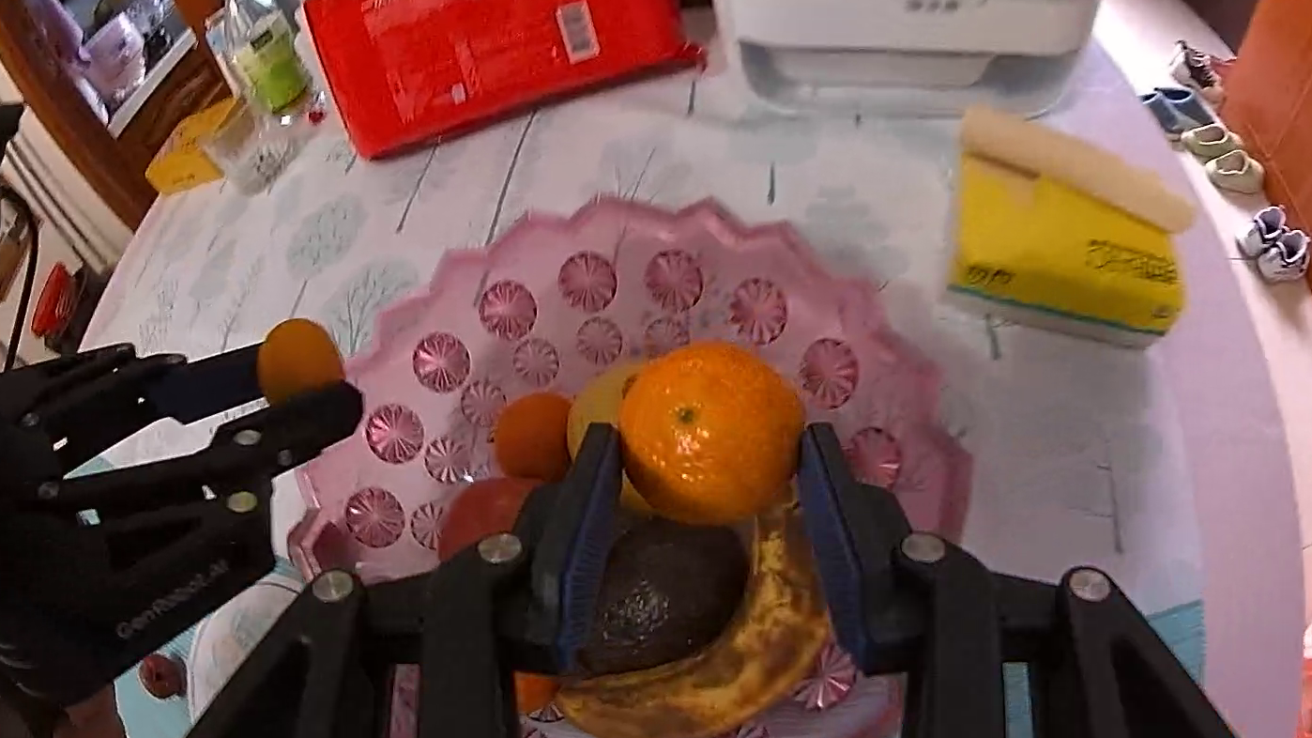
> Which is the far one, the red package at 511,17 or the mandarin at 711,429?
red package
